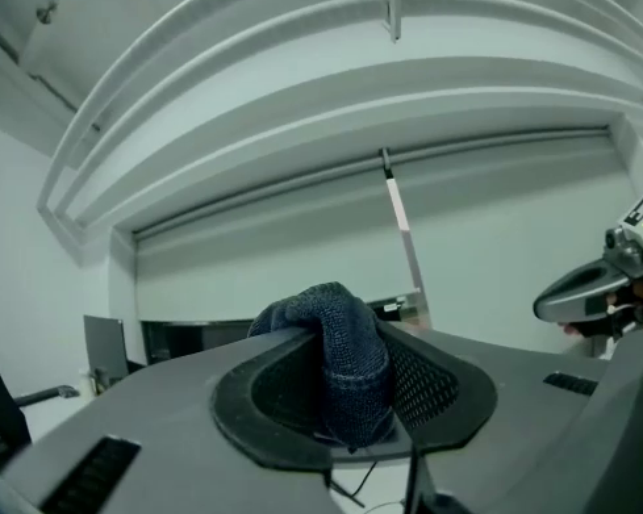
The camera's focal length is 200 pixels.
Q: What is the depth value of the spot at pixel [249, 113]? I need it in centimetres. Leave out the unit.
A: 72.0
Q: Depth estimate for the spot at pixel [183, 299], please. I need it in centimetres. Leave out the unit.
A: 106.1
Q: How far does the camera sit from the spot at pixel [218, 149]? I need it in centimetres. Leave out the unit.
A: 85.4
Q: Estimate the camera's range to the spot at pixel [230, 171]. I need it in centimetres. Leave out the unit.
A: 80.1
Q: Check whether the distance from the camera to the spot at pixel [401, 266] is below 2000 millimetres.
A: yes
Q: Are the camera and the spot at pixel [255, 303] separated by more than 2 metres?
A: no
